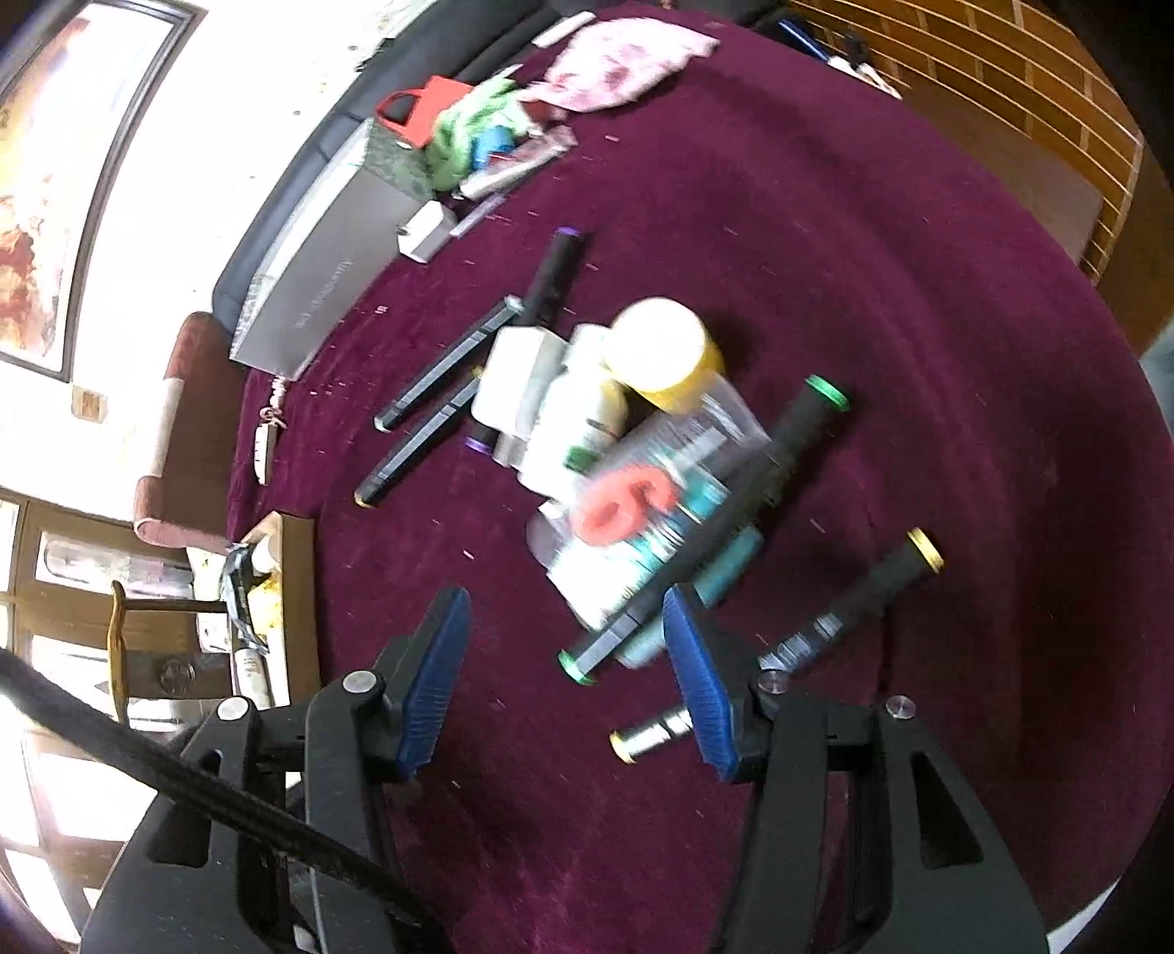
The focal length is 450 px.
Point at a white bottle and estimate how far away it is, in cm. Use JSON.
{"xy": [585, 405], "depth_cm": 18.1}
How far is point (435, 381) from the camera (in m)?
0.28
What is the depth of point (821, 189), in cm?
15.3
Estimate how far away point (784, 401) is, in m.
0.16
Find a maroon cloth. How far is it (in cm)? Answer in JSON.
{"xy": [772, 194], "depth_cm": 17.1}
